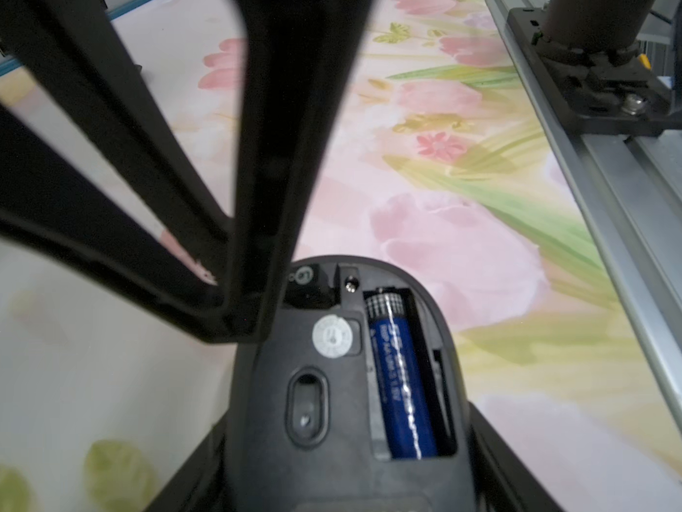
The camera sees the spot at (615, 207) at a depth of 0.154 m.
In camera coordinates, the spot at (628, 444) has a depth of 0.096 m.
Of the spot at (603, 305) and the spot at (603, 146), the one nearer the lens is the spot at (603, 305).
The spot at (615, 207) lies at a distance from the spot at (603, 146) of about 0.048 m.
The estimated depth of the spot at (292, 374) from the camera is 0.074 m.
The spot at (360, 128) is at a depth of 0.201 m.
